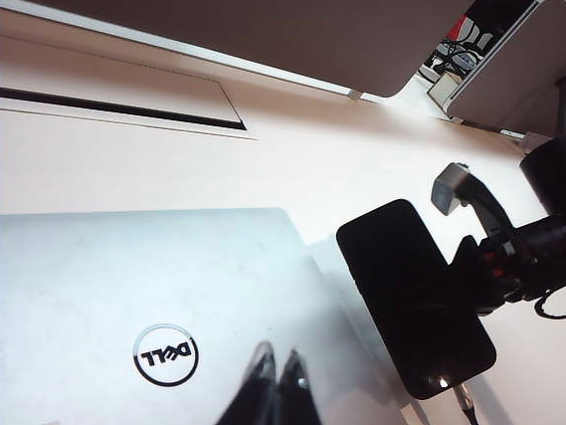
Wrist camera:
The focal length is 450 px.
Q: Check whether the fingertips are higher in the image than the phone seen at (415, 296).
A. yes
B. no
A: B
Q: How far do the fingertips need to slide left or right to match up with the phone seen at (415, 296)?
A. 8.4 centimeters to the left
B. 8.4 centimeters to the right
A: B
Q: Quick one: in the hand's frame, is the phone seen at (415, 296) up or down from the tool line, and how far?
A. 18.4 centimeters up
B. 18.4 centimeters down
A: B
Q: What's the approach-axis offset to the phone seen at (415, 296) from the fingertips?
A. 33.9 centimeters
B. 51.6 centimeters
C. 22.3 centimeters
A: C
